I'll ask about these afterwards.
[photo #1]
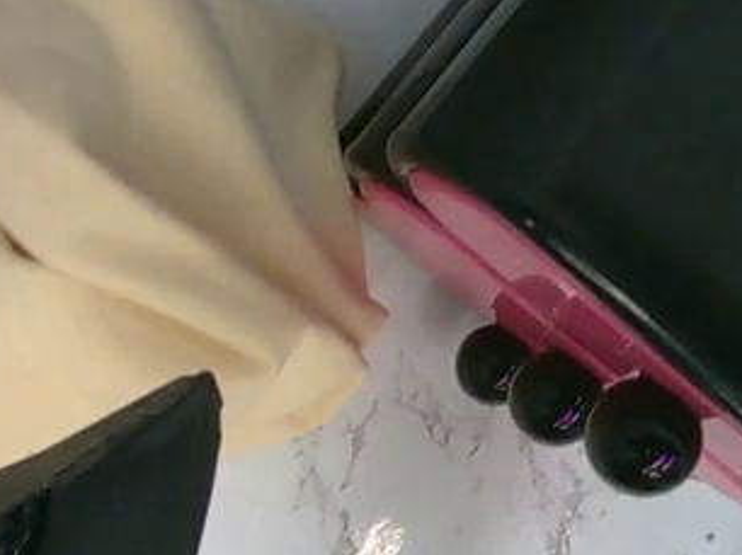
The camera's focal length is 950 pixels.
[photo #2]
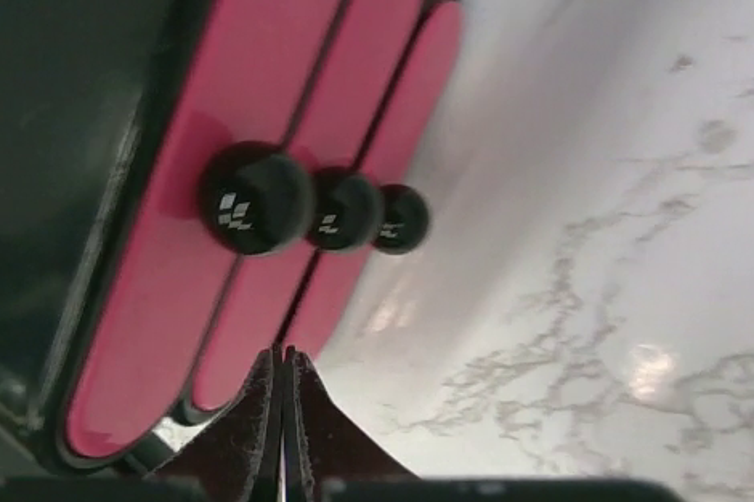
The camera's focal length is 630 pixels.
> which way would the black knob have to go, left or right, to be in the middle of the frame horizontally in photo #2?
right
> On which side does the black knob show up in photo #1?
right
